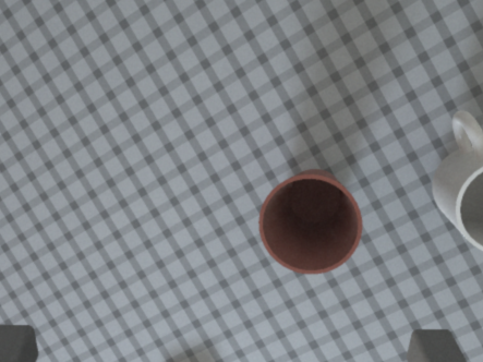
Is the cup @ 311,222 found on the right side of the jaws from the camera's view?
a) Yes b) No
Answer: a
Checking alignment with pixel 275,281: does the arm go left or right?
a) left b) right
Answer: b
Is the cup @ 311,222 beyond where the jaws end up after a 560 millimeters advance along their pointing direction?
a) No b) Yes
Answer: a
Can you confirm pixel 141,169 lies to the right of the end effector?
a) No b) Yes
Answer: a
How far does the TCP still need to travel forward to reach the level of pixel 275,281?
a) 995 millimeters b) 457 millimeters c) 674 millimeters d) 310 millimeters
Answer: d
